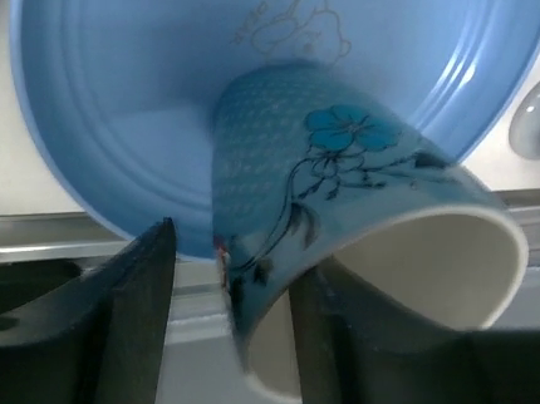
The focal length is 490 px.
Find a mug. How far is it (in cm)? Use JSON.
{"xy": [322, 176], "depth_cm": 13.0}
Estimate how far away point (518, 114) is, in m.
0.268
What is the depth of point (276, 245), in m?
0.125
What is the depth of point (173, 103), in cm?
19.0
